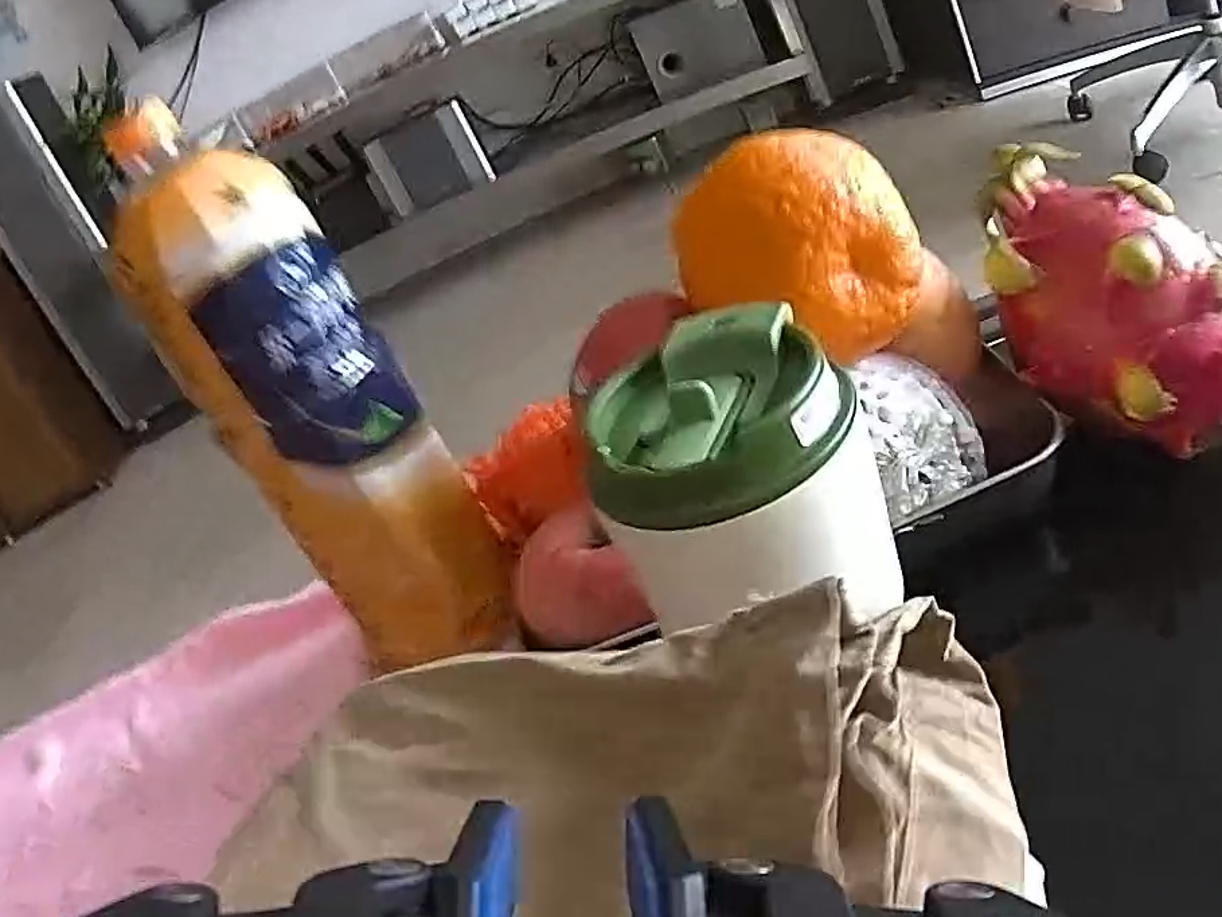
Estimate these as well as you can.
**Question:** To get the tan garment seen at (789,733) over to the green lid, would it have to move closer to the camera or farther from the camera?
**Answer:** farther

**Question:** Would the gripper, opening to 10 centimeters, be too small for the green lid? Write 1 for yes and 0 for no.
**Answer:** 0

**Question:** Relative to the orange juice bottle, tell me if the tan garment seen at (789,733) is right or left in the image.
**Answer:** right

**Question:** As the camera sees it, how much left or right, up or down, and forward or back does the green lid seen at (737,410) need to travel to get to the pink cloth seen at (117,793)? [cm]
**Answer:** 28.6 to the left / 15.8 down / 20.6 forward

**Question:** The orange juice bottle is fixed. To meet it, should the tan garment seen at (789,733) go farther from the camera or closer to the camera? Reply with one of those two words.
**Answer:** farther

